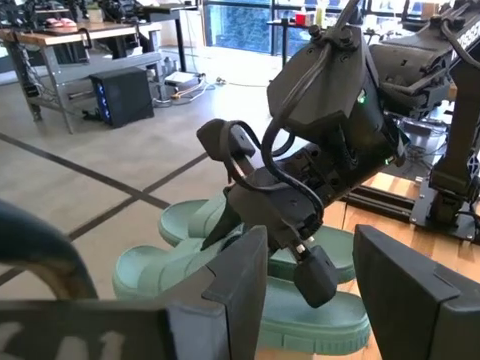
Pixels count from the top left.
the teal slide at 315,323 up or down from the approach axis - down
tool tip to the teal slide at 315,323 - 9 inches
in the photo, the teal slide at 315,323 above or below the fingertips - below
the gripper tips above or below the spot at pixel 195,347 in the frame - above
